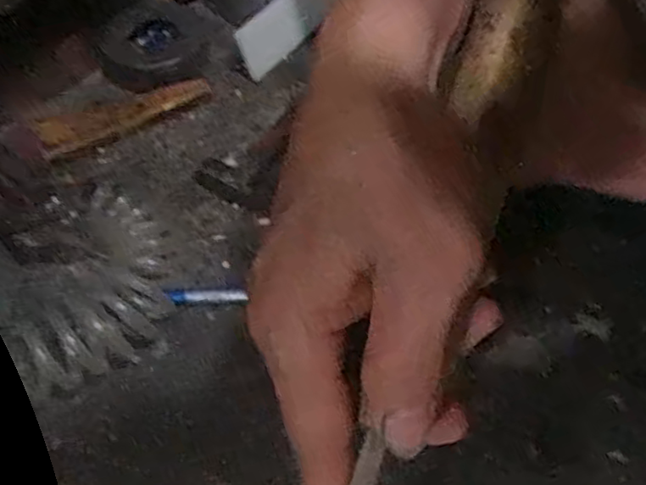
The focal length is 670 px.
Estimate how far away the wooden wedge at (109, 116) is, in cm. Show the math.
Edges: (38, 141), (210, 94)
True size ≈ 17.1 cm
Size in the image = √((210 - 38)² + (141 - 94)²) = 178 px
Depth = focal length · true size / size in the image = 670 · 17.1 / 178 = 64.4 cm
